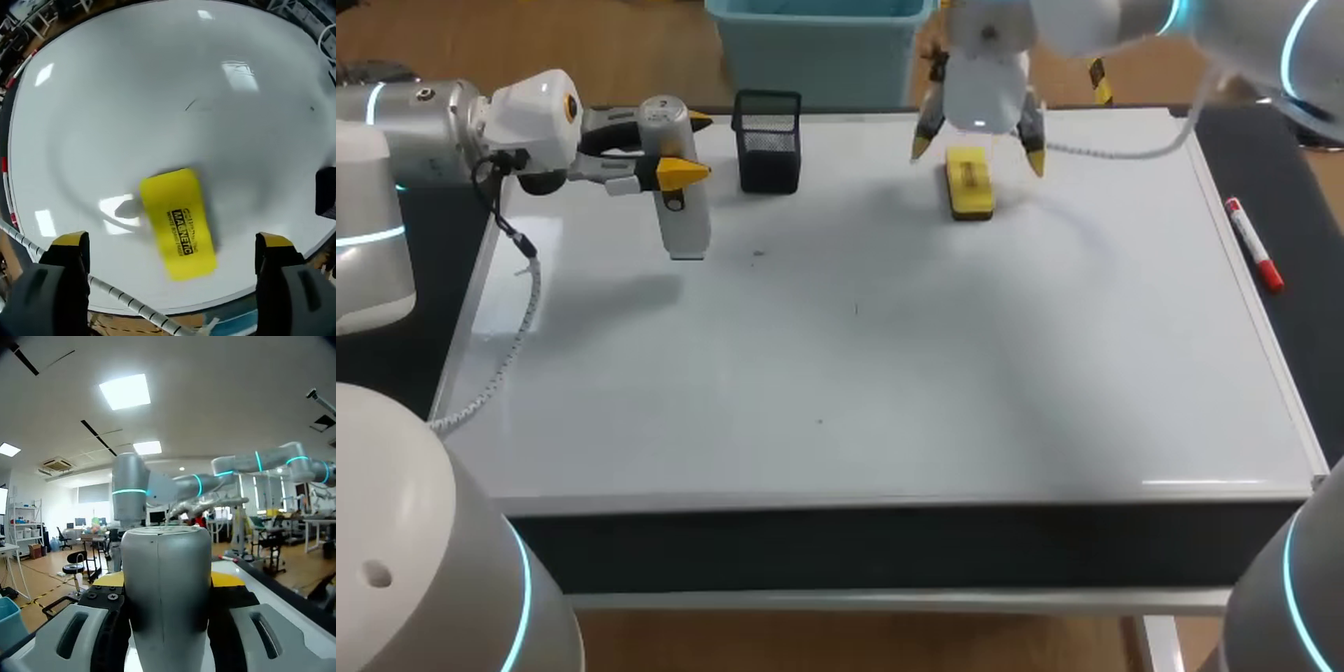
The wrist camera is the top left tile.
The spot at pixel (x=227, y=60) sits 5.8 in from the camera.
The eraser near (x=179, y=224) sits 4.7 in from the camera.
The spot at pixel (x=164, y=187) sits 4.8 in from the camera.
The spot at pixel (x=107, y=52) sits 6.2 in from the camera.
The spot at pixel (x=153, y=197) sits 4.8 in from the camera.
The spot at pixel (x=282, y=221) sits 5.4 in from the camera.
